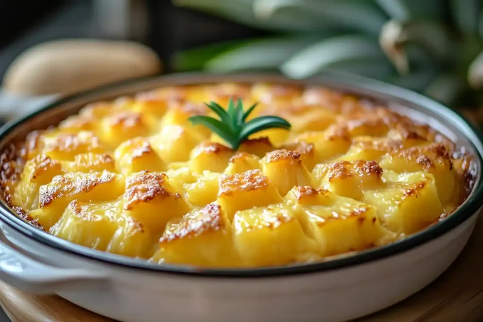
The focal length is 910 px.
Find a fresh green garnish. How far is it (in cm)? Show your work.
Pixel: (237, 122)
Endpoints: (187, 119), (290, 125)
Size in pixels = √((290 − 187)² + (125 − 119)²) = 103 px
Physical size ≈ 5.2 cm
Distance from the camera = focal length × physical size ÷ size in pixels = 910 × 5.2 ÷ 103 = 45.9 cm
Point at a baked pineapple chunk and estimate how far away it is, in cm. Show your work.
Pixel: (337, 221)
Endpoints: (286, 198), (385, 242)
Size in pixels = √((385 − 286)² + (242 − 198)²) = 108 px
Physical size ≈ 4.7 cm
Distance from the camera = focal length × physical size ÷ size in pixels = 910 × 4.7 ÷ 108 = 39.6 cm
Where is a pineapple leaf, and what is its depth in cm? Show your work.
Pixel: (258, 53)
Endpoints: (206, 66), (316, 39)
Size in pixels = √((316 − 206)² + (66 − 39)²) = 113 px
Physical size ≈ 9.5 cm
Distance from the camera = focal length × physical size ÷ size in pixels = 910 × 9.5 ÷ 113 = 76.5 cm
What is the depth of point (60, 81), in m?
0.769
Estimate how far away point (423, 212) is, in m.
0.407
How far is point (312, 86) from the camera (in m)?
0.573
